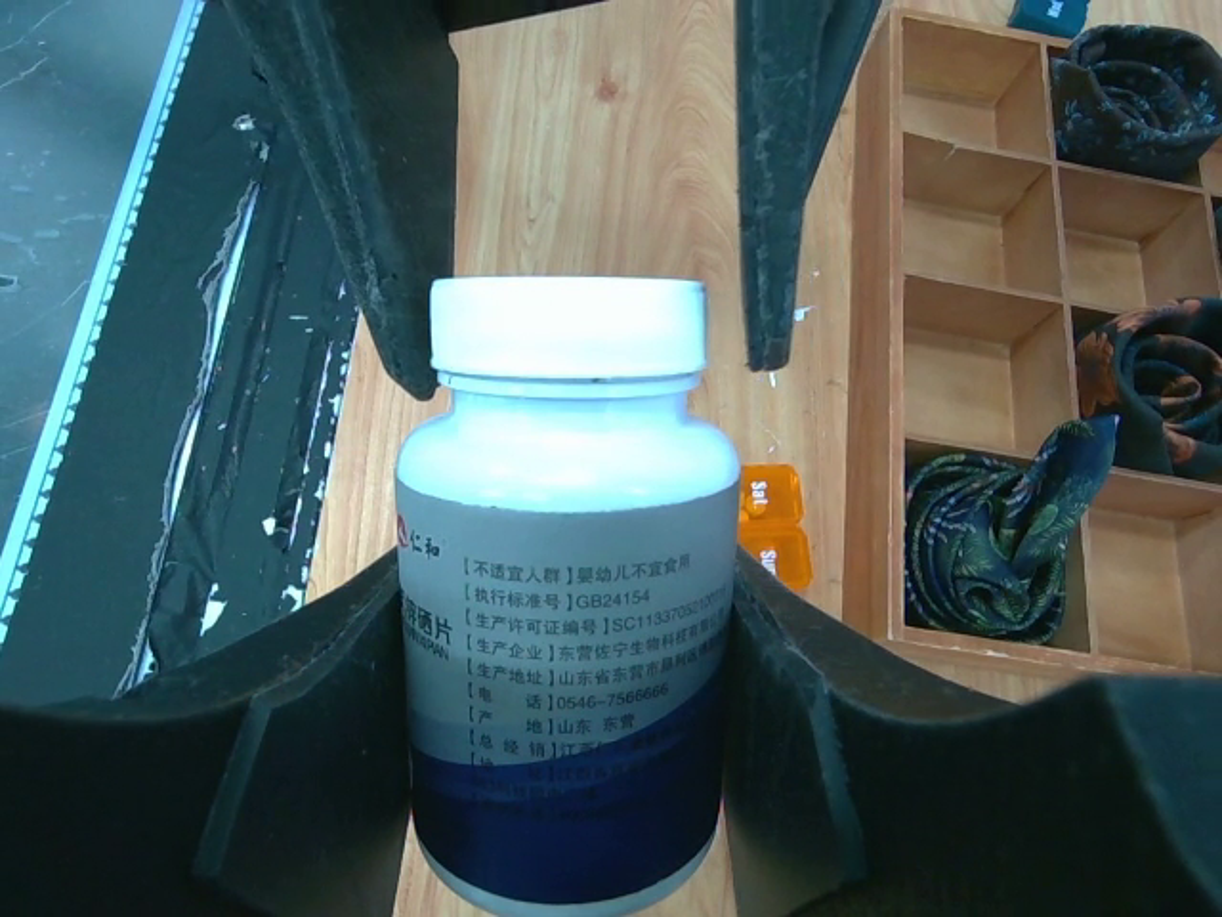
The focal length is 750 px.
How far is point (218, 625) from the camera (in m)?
0.317
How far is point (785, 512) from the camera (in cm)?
33.4
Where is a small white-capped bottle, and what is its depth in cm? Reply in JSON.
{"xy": [569, 505], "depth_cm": 8.7}
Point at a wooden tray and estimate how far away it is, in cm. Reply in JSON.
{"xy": [995, 249], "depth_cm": 41.6}
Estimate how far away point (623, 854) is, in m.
0.099
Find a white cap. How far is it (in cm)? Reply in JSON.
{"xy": [499, 325], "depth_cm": 8.9}
